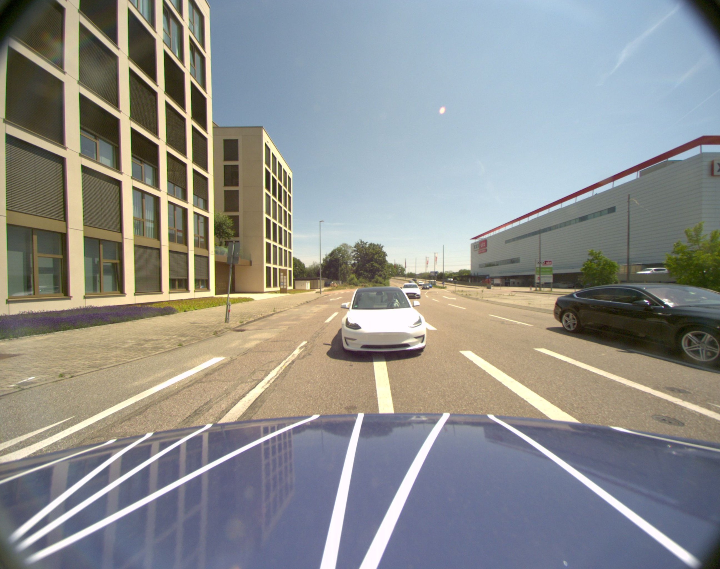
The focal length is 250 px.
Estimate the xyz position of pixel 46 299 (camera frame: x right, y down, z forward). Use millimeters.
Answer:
(-14007, 560, 11245)

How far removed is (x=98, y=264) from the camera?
13.5 meters

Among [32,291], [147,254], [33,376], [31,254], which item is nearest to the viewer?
[33,376]

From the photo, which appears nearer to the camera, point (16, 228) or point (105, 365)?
point (105, 365)

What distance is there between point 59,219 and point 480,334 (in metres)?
18.6

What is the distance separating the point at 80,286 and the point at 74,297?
59cm

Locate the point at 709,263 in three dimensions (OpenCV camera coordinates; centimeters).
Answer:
(3303, -223, 2401)

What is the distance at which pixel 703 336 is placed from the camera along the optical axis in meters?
4.28

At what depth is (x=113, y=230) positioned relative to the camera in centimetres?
1422

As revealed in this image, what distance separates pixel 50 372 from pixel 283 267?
38887 mm

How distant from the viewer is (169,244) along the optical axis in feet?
60.1

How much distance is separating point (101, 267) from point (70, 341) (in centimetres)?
822

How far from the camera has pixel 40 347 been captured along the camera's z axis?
6.99 meters

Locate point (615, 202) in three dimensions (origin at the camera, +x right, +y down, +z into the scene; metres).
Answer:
(68.53, -22.90, 68.30)

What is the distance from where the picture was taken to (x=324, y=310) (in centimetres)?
1595

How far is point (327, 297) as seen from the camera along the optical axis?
28.9 m

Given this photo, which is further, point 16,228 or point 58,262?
point 58,262

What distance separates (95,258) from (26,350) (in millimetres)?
9414

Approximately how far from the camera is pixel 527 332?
7923mm

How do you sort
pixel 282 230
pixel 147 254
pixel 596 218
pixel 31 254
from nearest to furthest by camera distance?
1. pixel 31 254
2. pixel 147 254
3. pixel 282 230
4. pixel 596 218

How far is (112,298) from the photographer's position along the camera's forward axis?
45.8 feet

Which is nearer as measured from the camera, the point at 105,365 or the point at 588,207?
the point at 105,365

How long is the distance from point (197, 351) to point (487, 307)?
14950mm
